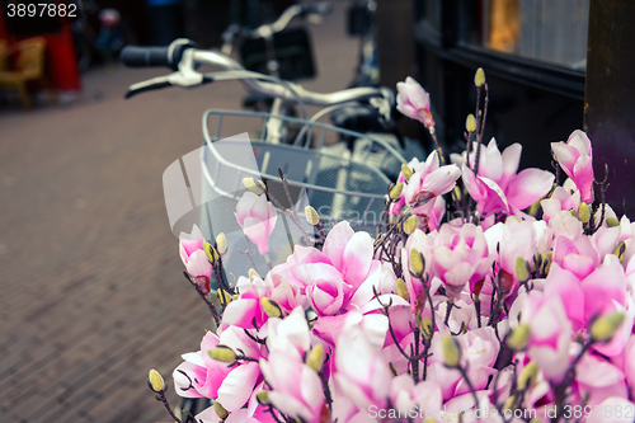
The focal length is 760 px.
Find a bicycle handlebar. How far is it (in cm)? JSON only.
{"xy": [234, 71], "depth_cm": 130.2}
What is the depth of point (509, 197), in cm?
88.1
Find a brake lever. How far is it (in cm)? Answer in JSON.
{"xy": [173, 78], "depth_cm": 131.4}
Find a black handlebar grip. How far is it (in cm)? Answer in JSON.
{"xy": [155, 55], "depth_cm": 141.3}
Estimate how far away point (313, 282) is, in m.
0.767
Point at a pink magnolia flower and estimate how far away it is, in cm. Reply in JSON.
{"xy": [502, 179], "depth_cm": 88.1}
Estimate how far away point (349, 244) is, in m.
0.796
